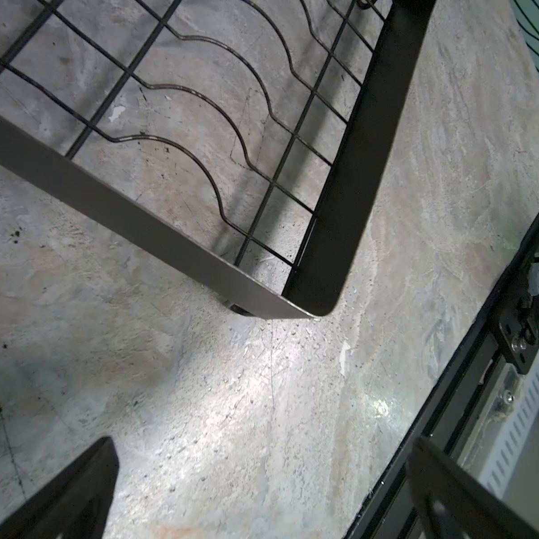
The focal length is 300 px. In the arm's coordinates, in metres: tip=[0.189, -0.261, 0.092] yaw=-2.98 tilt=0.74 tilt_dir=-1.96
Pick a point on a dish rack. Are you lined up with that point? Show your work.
Dish rack: at (161, 21)
Going straight down, the gripper lands at: (198, 392)
Offset right in the picture ≈ -0.029 m
Offset up in the picture ≈ 0.195 m
Picture right, in the arm's axes = (cos(yaw), sin(yaw)) = (cos(-2.98), sin(-2.98)) = (-0.987, -0.161)
Picture up, in the arm's axes = (-sin(yaw), cos(yaw)) = (0.161, -0.987)
Move = offset right × picture right + offset up × picture up = -0.029 × (-0.987, -0.161) + 0.195 × (0.161, -0.987) = (0.060, -0.188) m
New position = tip + move = (0.189, -0.261) + (0.060, -0.188) = (0.249, -0.449) m
Length of the move = √(0.060² + (-0.188)²) = 0.197 m
Lined up (within 0.02 m)? 0.197 ≥ 0.02, so no
